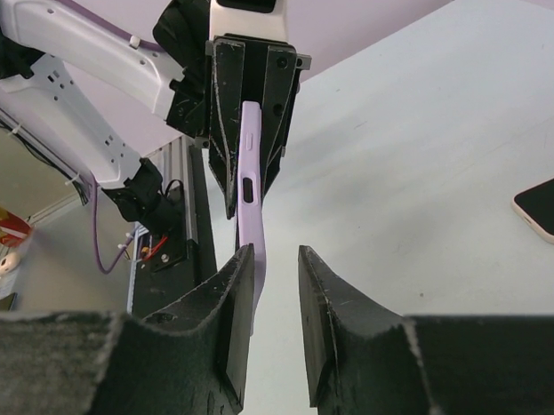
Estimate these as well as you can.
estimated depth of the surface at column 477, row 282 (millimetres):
367
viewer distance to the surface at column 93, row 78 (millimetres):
747
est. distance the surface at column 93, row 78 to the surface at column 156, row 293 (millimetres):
500
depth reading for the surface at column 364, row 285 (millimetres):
421
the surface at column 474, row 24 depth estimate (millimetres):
661
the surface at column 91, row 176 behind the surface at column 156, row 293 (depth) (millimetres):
342
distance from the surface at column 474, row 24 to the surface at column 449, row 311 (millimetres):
585
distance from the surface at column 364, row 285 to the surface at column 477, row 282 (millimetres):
123
